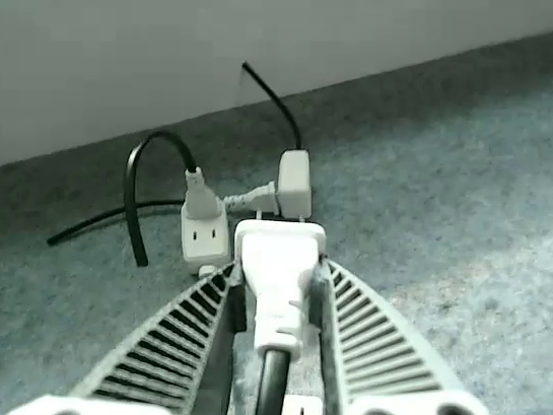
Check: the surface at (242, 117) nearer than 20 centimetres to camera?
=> No
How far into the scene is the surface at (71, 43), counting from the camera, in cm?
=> 35.5 centimetres
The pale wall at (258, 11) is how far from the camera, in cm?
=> 39.7 centimetres
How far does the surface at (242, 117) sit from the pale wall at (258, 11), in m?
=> 0.094 metres
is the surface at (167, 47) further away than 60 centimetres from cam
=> No
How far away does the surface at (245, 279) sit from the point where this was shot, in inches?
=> 4.9 inches
